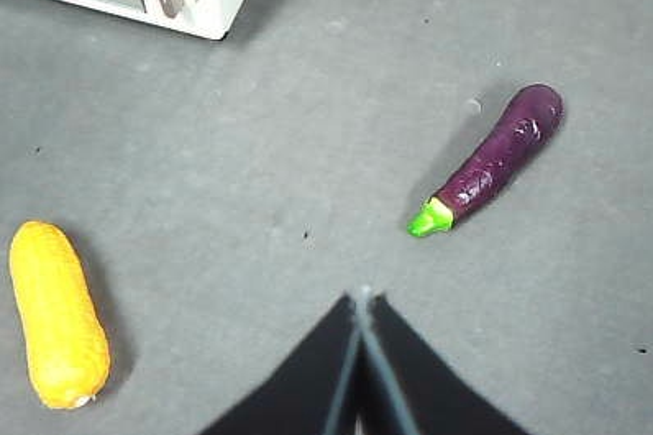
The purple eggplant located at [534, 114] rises 4 centimeters from the tabletop.
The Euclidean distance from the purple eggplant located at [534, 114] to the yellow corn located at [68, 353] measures 36 centimeters.
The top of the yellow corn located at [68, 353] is 4 centimeters above the tabletop.
